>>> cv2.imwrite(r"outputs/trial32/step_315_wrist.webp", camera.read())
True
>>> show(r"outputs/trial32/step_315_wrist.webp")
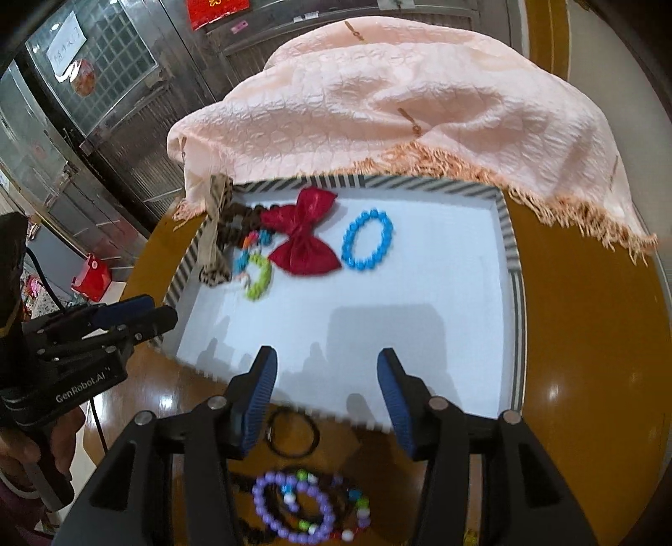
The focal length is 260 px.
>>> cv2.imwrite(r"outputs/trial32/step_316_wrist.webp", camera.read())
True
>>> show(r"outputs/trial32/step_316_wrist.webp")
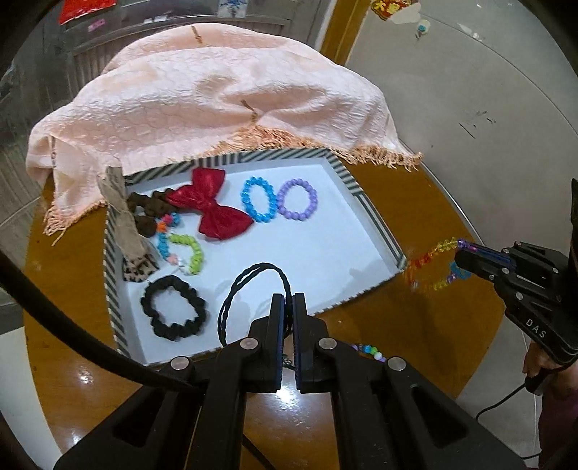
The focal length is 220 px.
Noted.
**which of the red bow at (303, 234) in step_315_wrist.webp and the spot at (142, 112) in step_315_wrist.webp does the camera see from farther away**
the spot at (142, 112) in step_315_wrist.webp

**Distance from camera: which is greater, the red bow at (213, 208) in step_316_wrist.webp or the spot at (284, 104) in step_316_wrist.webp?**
the spot at (284, 104) in step_316_wrist.webp

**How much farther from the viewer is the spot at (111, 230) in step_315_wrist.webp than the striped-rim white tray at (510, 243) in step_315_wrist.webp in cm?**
about 103 cm

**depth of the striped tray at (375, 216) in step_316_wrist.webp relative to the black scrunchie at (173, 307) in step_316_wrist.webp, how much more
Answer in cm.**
about 9 cm

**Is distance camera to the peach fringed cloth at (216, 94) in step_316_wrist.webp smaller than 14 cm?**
no

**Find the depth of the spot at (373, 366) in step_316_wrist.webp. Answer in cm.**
about 7 cm

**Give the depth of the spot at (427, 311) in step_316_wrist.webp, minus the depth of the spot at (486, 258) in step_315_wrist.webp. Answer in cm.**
6 cm

